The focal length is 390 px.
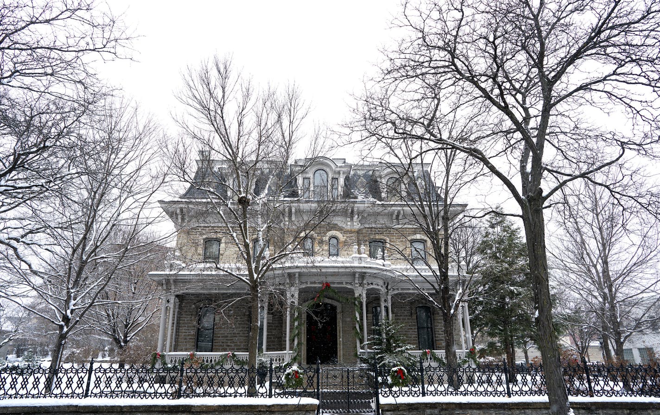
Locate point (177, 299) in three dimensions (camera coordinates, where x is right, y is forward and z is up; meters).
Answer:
(-6.91, 17.81, -4.17)

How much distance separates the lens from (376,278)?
55.1 ft

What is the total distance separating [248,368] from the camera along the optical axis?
9320 mm

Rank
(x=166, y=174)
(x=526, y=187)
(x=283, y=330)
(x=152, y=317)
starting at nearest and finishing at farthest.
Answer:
(x=526, y=187) → (x=166, y=174) → (x=283, y=330) → (x=152, y=317)

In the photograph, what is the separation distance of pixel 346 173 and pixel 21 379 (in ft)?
54.8

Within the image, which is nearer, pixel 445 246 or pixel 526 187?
pixel 526 187

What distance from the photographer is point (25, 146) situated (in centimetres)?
749

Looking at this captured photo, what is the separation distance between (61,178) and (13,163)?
2.44 ft

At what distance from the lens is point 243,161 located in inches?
510

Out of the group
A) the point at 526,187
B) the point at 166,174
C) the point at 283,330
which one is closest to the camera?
the point at 526,187

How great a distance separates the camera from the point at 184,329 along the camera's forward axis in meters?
18.3

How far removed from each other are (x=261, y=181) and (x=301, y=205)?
15.8 feet

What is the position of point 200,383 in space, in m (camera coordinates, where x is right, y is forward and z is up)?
(-2.97, 9.02, -4.05)

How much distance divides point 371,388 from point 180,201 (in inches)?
346

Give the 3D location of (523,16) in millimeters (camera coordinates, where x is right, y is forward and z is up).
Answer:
(3601, 7309, 3550)

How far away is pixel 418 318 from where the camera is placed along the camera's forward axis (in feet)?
64.0

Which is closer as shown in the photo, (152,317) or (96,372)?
(96,372)

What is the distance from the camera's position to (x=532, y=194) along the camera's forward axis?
7758mm

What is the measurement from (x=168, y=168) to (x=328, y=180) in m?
8.61

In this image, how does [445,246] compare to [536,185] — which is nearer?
[536,185]

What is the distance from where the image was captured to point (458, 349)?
749 inches

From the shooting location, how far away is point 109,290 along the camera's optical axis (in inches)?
867

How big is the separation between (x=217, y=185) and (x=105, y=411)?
1059cm
